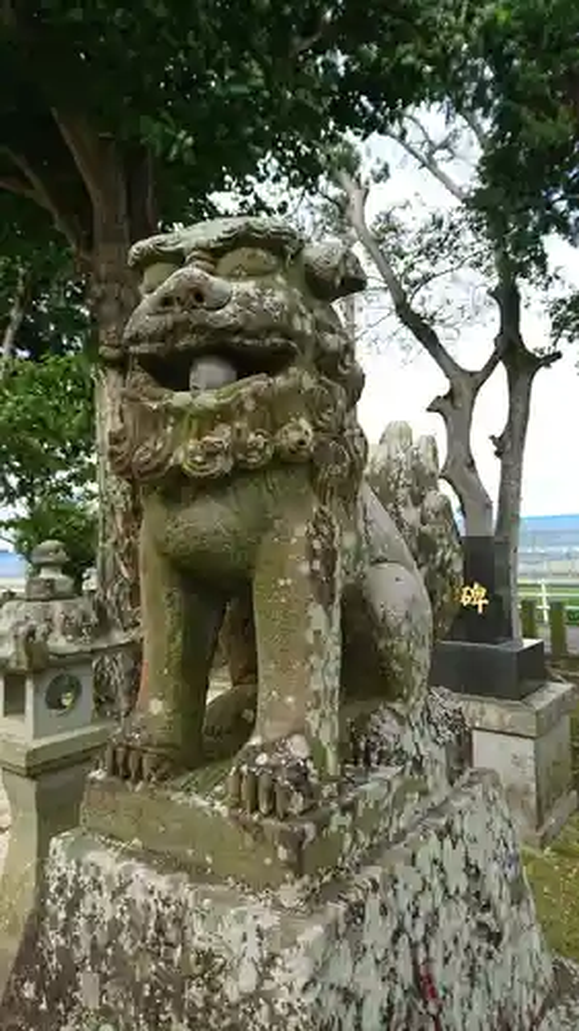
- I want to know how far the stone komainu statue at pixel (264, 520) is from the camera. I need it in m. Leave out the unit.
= 1.74
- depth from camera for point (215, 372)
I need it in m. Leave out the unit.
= 1.73
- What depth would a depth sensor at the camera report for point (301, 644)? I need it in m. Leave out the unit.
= 1.73
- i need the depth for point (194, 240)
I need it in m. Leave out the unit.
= 1.76
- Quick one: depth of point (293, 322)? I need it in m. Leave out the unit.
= 1.74
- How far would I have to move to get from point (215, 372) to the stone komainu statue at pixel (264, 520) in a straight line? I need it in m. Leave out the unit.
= 0.24
